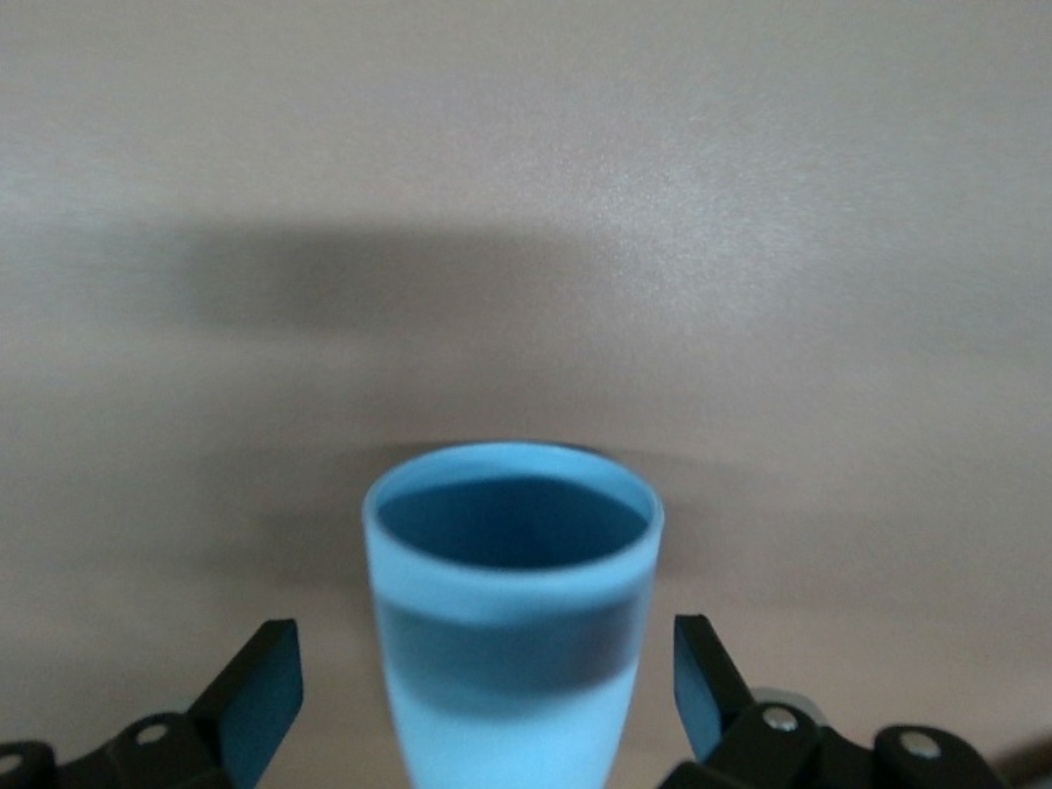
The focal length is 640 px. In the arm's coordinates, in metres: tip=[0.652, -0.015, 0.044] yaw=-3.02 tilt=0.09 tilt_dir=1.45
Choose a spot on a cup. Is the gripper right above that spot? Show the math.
Cup: at (513, 659)
Spot straight below the gripper: (488, 628)
Gap right in the image ≈ 0.008 m
Gap up in the image ≈ -0.004 m
Image right, in the arm's axes = (cos(yaw), sin(yaw)) = (cos(-3.02), sin(-3.02)) = (-0.993, -0.121)
Image up, in the arm's axes = (-sin(yaw), cos(yaw)) = (0.121, -0.993)
Move = gap right * image right + gap up * image up = 0.008 * (-0.993, -0.121) + (-0.004) * (0.121, -0.993) = (-0.008, 0.003) m
New position = tip + move = (0.652, -0.015) + (-0.008, 0.003) = (0.644, -0.012) m
Length of the move = sqrt((-0.008)^2 + 0.003^2) = 0.009 m
Lined up (within 0.02 m)? 0.009 < 0.02, so yes
